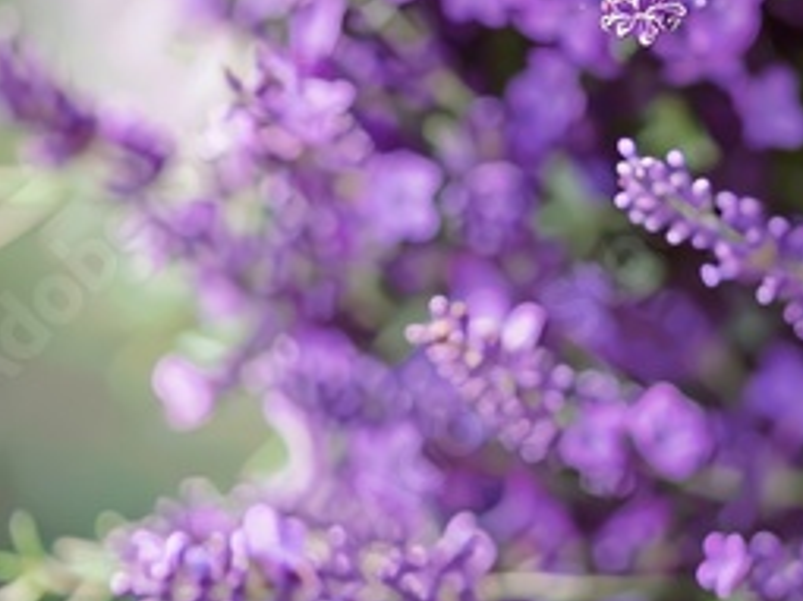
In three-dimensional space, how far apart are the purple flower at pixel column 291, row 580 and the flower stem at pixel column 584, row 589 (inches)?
2.6 inches.

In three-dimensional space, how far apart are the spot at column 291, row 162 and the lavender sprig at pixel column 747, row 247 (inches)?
3.7 inches.

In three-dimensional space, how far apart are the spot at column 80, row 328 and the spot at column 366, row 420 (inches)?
3.3 inches.

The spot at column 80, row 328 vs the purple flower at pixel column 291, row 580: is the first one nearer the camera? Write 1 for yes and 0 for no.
0

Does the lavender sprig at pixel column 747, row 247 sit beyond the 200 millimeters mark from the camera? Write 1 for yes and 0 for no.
1

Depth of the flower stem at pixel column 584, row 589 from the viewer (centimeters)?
49.0 centimeters.

